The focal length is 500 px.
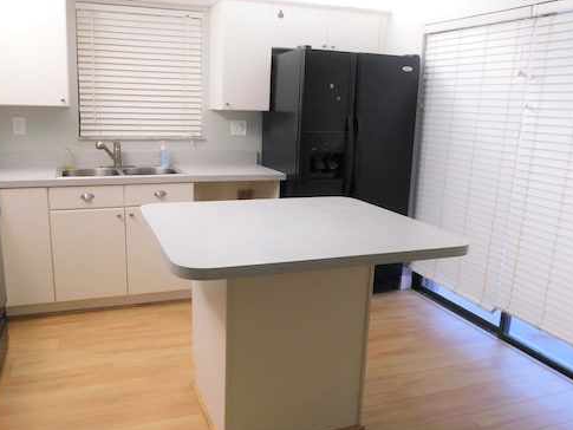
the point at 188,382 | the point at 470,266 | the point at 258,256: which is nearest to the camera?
the point at 258,256

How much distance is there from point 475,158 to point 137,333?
7.69 feet

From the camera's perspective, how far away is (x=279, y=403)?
1983 mm

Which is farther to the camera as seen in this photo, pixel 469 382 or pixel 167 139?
pixel 167 139

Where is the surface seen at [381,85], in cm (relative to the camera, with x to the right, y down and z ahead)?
(64, -88, 343)

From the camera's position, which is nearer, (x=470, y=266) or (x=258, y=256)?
(x=258, y=256)

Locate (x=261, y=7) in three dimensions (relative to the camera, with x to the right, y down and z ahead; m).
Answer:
(-0.17, -1.43, 3.42)

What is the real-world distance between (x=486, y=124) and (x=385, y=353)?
1.51 m

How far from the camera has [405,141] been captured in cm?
357

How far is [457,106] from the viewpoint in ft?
11.0

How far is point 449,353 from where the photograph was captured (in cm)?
290

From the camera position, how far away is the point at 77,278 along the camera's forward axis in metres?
3.06

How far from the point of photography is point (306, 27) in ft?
11.8

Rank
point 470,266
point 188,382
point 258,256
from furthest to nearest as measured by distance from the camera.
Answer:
1. point 470,266
2. point 188,382
3. point 258,256

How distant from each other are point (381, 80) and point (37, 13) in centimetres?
222

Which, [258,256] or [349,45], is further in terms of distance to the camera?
[349,45]

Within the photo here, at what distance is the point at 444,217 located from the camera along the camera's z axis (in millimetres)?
3498

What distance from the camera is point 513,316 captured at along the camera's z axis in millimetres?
2977

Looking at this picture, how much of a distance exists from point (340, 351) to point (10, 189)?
2070 millimetres

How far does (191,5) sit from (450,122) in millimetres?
1992

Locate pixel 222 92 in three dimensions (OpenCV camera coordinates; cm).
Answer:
(-45, -86, 346)

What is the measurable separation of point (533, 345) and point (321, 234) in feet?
6.14

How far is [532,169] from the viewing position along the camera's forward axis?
110 inches
